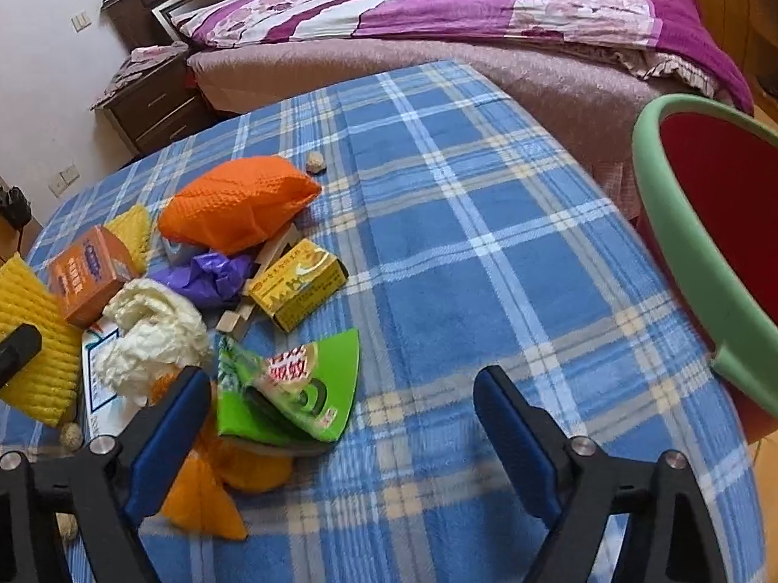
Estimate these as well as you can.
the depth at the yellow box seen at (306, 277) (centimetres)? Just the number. 17.2
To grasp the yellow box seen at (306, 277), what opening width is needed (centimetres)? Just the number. 4.2
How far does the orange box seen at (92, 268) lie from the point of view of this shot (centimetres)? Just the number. 18.6
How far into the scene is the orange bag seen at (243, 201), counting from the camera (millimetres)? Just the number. 181
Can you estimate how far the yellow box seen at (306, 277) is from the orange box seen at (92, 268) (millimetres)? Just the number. 133
